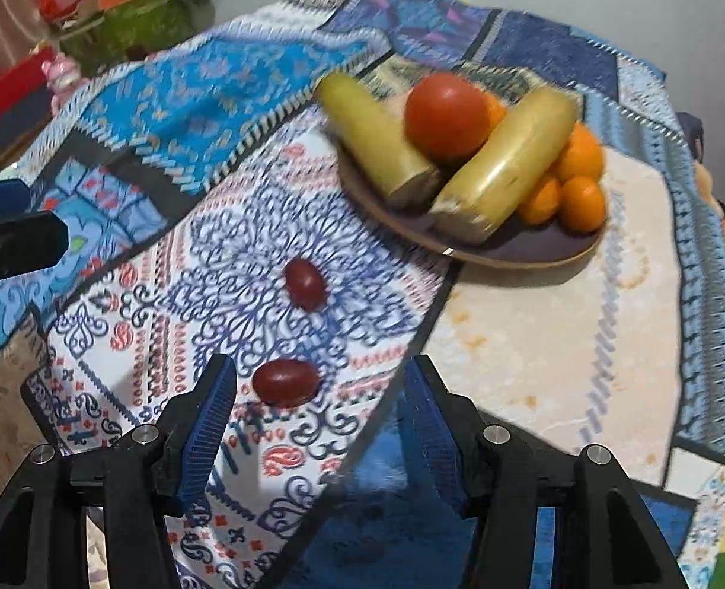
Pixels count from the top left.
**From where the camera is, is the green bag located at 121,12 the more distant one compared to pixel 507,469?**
Yep.

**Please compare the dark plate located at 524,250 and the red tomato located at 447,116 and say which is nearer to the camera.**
The red tomato.

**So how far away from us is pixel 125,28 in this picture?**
86.2cm.

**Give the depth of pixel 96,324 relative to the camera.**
15.8cm.

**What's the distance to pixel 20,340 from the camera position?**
16.1cm.

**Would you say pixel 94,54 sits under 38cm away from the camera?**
Nope.

